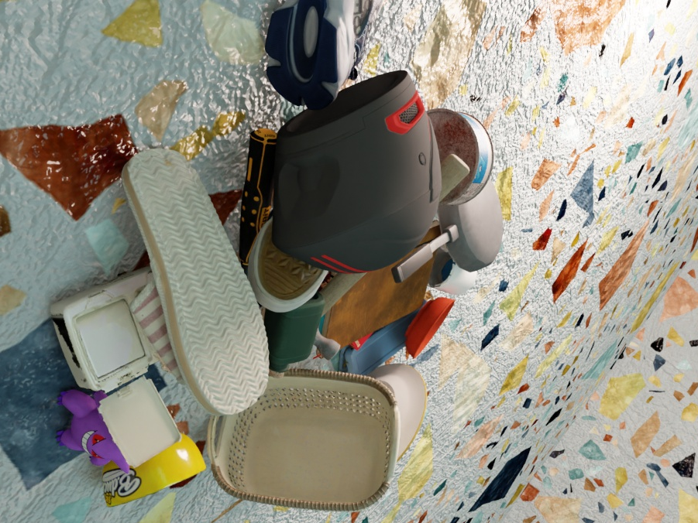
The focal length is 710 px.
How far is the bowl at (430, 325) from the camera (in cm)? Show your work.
Edge pixels: (447, 297), (407, 354)
Actual size across the line of sight ~ 11.7 cm
Apparent size = sqrt((447 - 407)**2 + (354 - 297)**2) = 70 px
Distance = focal length * actual size / apparent size = 710 * 11.7 / 70 = 118.7 cm
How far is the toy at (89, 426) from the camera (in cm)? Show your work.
Edge pixels: (61, 392), (128, 472)
Actual size across the line of sight ~ 11.1 cm
Apparent size = sqrt((128 - 61)**2 + (472 - 392)**2) = 104 px
Distance = focal length * actual size / apparent size = 710 * 11.1 / 104 = 75.8 cm
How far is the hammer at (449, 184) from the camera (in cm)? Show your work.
Edge pixels: (470, 170), (315, 338)
Actual size across the line of sight ~ 28.4 cm
Apparent size = sqrt((470 - 315)**2 + (338 - 170)**2) = 229 px
Distance = focal length * actual size / apparent size = 710 * 28.4 / 229 = 88.1 cm
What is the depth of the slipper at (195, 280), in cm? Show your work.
Edge pixels: (159, 147), (238, 413)
Actual size across the line of sight ~ 26.7 cm
Apparent size = sqrt((238 - 159)**2 + (413 - 147)**2) = 277 px
Distance = focal length * actual size / apparent size = 710 * 26.7 / 277 = 68.4 cm
